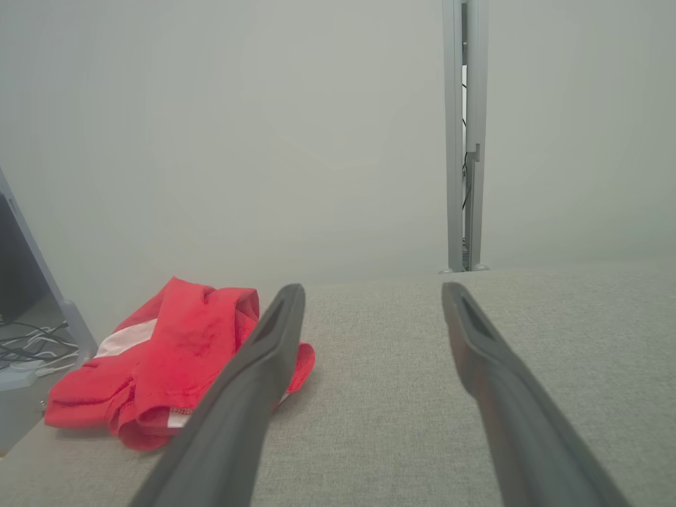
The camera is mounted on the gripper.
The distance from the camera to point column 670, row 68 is 53 cm.
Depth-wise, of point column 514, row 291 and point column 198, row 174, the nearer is point column 514, row 291.
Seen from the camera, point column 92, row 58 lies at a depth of 68 cm.
